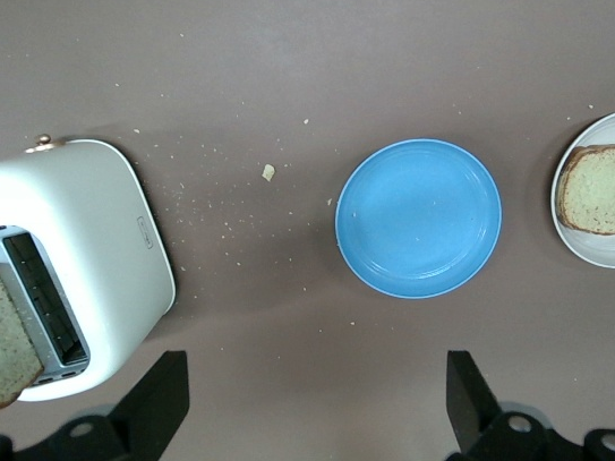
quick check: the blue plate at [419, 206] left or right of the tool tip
Right.
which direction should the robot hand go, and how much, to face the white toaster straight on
Left 22.5 centimeters, up 0.1 centimeters.
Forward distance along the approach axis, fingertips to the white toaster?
21.1 centimeters.
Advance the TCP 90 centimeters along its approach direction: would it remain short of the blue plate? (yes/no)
No.
